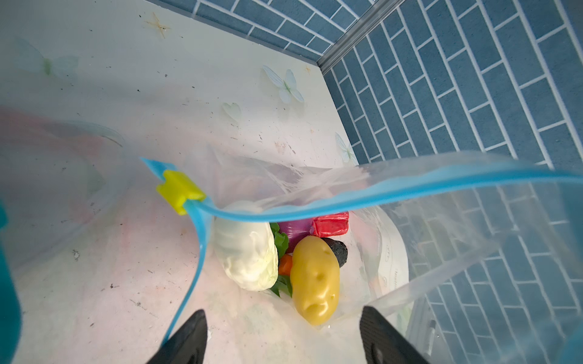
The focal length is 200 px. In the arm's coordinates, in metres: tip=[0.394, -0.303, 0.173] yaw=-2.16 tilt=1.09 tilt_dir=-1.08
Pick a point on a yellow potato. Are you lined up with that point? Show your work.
Yellow potato: pixel (315, 280)
Going straight down, the gripper lands at: (172, 310)
Gap right in the image ~ 0.106 m
Gap up in the image ~ 0.024 m
Image right, in the arm's axes = (cos(yaw), sin(yaw)) = (cos(-2.16), sin(-2.16)) = (-0.556, -0.831)
Image up, in the arm's axes = (-sin(yaw), cos(yaw)) = (0.831, -0.556)
Move = gap right * image right + gap up * image up = 0.106 * (-0.556, -0.831) + 0.024 * (0.831, -0.556) = (-0.039, -0.101) m
Goal = tip + move = (0.394, -0.303) + (-0.039, -0.101) = (0.355, -0.404) m
Distance to move = sqrt((-0.039)**2 + (-0.101)**2) = 0.108 m
Lined up (within 0.02 m)? 0.108 >= 0.02, so no
